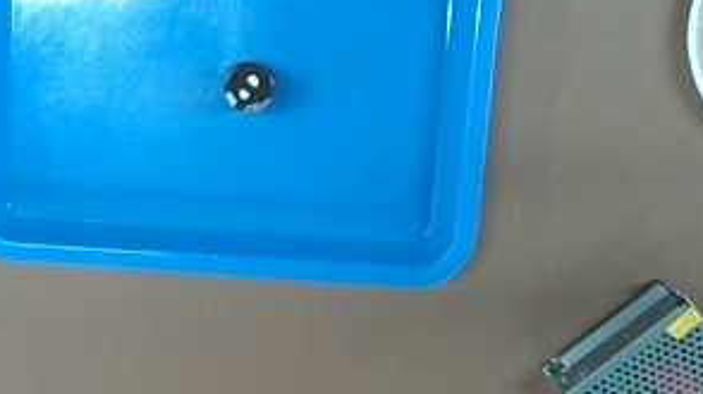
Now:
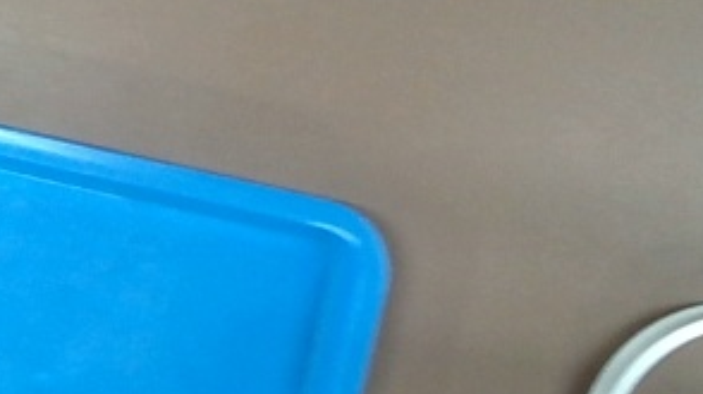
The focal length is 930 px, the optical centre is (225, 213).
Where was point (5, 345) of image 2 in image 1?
[191, 41]
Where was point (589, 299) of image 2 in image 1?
out of view
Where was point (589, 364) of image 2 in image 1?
out of view
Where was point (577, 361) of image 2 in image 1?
out of view
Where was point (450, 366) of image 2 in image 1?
out of view
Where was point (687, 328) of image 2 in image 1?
out of view
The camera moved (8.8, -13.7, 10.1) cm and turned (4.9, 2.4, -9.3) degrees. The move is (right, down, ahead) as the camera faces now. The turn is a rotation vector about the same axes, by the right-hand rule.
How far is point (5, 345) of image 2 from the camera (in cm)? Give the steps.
Match in image 1: (191, 41)
Lens distortion: small
Without the rotation = (191, 41) rotated by (-4.9, -2.4, 9.3) degrees = (174, 115)
Disparity in y = 115 - 345 = -230 px
Pixels from centre = 115 - 213 = -98 px
Depth = (focal length * move down - pixels from centre * move ahead) / disparity = (930 * (-13.7) - (-98) * 10.1) / (-230) = (-12741 - (-989.8)) / (-230) = -11751.2 / (-230) = 51.1 cm
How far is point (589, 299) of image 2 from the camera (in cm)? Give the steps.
Match in image 1: out of view, so can't triangulate
Depth ≈ 49.8 cm
